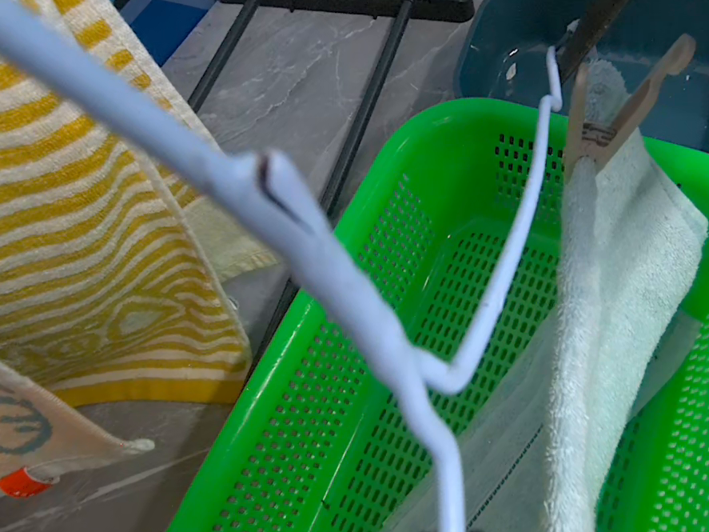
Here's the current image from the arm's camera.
The spot at pixel 616,2 — depth? Roughly is fine.

16 centimetres

Does the camera see the spot at pixel 22,176 from a shorter distance than the spot at pixel 100,410? (Y/N)

Y

What's the distance from my viewpoint to the spot at pixel 65,214? Roughly is fine.

28 centimetres

Please tell me the depth of the spot at pixel 207,20 as seen from the camera. Roughly is fine.

67 centimetres

Which is the more distant of the spot at pixel 513,38 and the spot at pixel 505,172?

The spot at pixel 513,38

